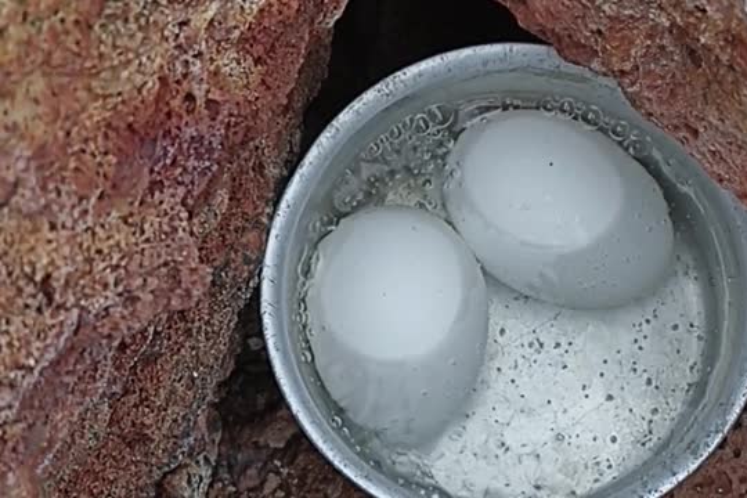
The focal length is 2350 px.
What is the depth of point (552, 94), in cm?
57.0
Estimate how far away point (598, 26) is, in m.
0.48
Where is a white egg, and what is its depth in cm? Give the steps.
Position in the image: (399, 323)
Endpoints: (385, 206), (410, 444)
Span in pixels = sqrt((410 - 385)^2 + (444 - 206)^2) = 239 px
Real span: about 5.5 cm
Distance from the camera = focal length * real span / span in pixels = 2350 * 5.5 / 239 = 54.1 cm
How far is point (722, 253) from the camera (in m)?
0.57
